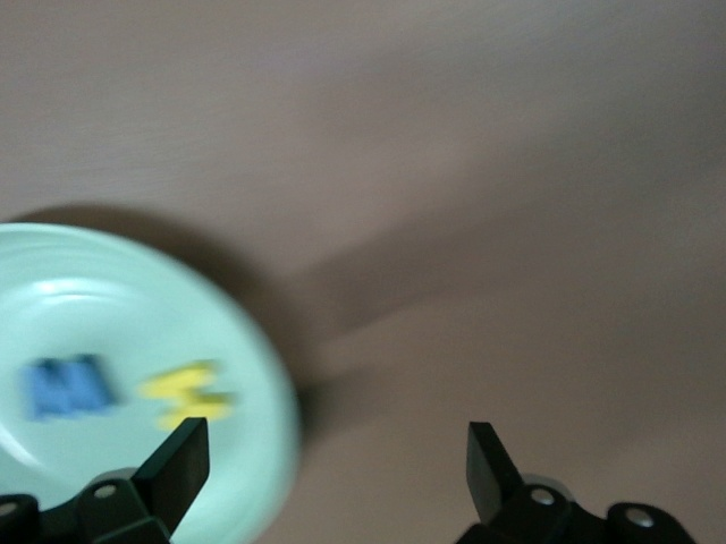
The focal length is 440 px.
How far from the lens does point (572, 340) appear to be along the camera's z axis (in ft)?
0.76

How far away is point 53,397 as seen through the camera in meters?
0.21

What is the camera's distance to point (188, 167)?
19.1 cm

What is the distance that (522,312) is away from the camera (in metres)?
0.22

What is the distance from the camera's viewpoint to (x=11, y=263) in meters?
0.19

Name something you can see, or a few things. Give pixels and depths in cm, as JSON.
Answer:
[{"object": "yellow letter", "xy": [187, 393], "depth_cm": 21.5}, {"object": "blue letter", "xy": [68, 385], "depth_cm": 21.0}]

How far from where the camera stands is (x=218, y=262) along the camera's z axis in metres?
0.20

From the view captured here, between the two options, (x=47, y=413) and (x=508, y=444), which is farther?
(x=508, y=444)

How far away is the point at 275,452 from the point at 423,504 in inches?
4.05

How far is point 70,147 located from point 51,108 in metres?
0.02

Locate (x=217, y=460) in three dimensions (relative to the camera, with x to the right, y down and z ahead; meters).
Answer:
(-0.079, 0.098, 0.232)

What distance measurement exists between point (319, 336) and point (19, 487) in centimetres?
17.7

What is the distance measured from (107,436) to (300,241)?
0.14 meters

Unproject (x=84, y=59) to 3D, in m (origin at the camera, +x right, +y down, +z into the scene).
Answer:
(-0.114, -0.088, 0.176)

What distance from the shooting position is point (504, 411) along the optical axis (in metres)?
0.24

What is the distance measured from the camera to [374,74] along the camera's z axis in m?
0.18

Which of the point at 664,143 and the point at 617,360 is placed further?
the point at 617,360

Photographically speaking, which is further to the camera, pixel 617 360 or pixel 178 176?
pixel 617 360
